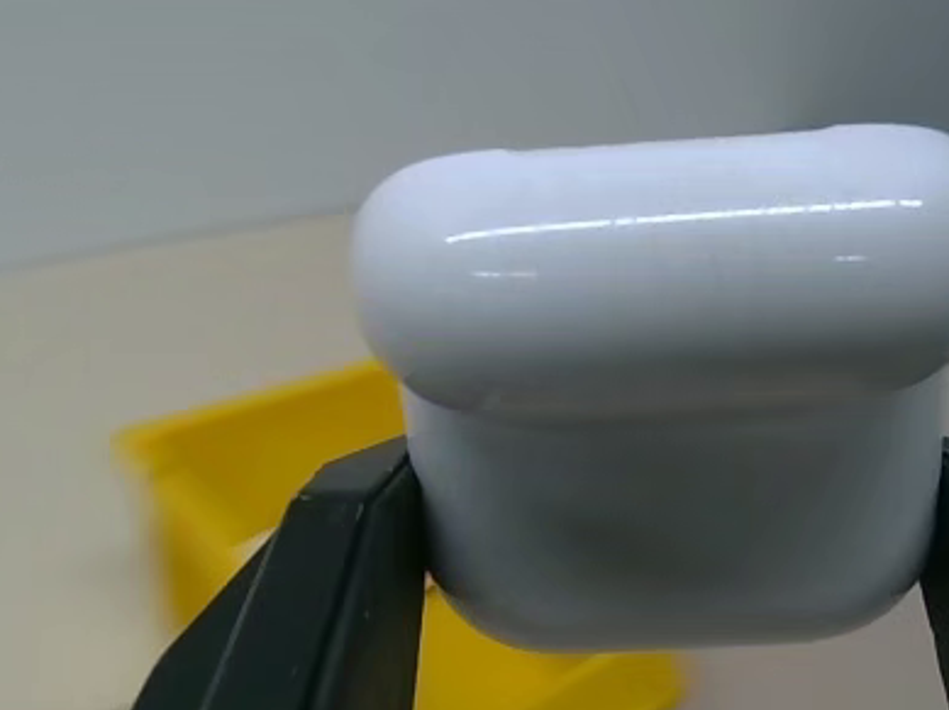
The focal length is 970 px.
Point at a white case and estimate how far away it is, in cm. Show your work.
Location: (676, 386)
Edges: (406, 412), (936, 375)
Size in pixels = √((936 - 406)² + (412 - 375)²) = 531 px
True size ≈ 4.4 cm
Depth = focal length × true size / size in pixels = 970 × 4.4 / 531 = 8.0 cm
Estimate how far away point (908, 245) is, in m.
0.068
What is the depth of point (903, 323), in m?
0.070
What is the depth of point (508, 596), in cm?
8.8
